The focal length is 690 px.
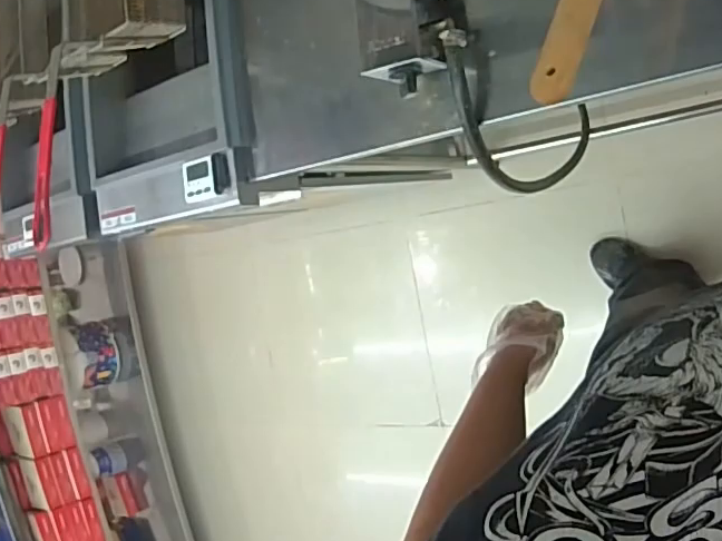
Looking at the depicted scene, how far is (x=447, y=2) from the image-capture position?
33.28 inches

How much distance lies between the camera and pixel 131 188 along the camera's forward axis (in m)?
1.280

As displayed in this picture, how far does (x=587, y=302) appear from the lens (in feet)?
5.236

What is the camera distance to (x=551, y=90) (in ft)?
1.709

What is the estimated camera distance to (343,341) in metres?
2.203

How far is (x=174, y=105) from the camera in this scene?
1.242 metres

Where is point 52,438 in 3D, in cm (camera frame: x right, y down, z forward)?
(-102.2, 58.9, 206.3)

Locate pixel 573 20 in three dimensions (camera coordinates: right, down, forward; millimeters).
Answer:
(176, -206, 521)

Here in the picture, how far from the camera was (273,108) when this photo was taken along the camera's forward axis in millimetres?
1035

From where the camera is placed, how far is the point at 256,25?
101.0cm

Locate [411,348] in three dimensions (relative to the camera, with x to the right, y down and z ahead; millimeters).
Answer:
(144, 228, 1990)

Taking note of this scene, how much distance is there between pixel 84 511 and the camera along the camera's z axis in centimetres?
207.6
